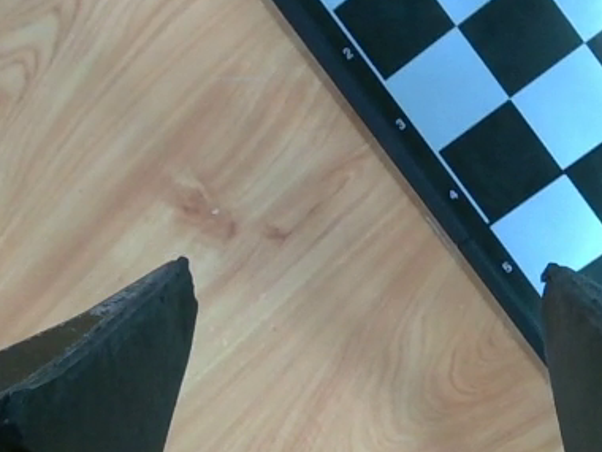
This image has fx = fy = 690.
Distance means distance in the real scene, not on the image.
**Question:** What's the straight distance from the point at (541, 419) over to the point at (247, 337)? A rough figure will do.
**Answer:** 12 cm

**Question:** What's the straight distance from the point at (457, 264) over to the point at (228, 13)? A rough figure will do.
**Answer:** 13 cm

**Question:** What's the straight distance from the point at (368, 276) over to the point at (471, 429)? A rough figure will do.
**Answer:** 7 cm

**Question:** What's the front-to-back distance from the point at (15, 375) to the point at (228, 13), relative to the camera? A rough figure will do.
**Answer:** 18 cm

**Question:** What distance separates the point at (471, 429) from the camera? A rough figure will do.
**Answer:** 27 cm

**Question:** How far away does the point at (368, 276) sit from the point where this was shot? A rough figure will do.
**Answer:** 27 cm

